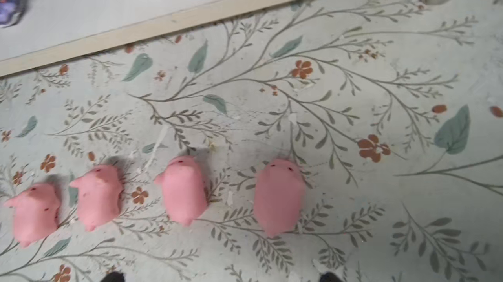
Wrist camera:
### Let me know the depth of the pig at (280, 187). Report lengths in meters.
0.166 meters.

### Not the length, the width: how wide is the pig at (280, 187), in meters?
0.030 meters.

